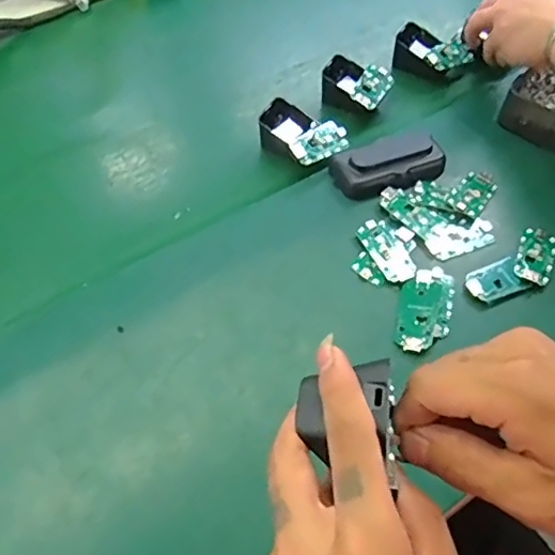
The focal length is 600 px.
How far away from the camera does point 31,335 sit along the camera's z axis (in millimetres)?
509

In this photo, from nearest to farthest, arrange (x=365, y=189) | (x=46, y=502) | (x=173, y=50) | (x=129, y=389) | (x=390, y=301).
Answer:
(x=46, y=502), (x=129, y=389), (x=390, y=301), (x=365, y=189), (x=173, y=50)

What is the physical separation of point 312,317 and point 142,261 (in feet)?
0.53

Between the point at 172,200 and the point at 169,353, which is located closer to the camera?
the point at 169,353

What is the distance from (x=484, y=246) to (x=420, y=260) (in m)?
0.06

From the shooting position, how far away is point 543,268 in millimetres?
514

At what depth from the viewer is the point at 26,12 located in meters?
0.72

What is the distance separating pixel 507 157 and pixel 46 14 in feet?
1.87

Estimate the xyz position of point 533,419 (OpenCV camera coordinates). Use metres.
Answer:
(0.096, 0.053, 0.225)

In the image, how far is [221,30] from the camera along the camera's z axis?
0.90m

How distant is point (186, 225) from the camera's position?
55.4 cm

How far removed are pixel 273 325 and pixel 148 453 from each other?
13.4 centimetres

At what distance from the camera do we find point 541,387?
0.740ft

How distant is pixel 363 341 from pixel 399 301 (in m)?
0.05

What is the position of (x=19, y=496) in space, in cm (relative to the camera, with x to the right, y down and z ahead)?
(-16.9, 14.4, 40.8)

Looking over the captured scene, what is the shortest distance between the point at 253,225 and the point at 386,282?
0.438 feet

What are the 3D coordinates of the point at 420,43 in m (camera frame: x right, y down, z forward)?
(0.161, -0.263, 0.658)

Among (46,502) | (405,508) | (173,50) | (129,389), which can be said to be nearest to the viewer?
(405,508)

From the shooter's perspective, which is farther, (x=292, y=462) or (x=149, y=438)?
(x=149, y=438)

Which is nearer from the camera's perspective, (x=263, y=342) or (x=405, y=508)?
(x=405, y=508)

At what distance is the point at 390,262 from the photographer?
512mm

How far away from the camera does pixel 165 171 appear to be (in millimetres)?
574

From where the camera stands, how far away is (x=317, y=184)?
572 millimetres
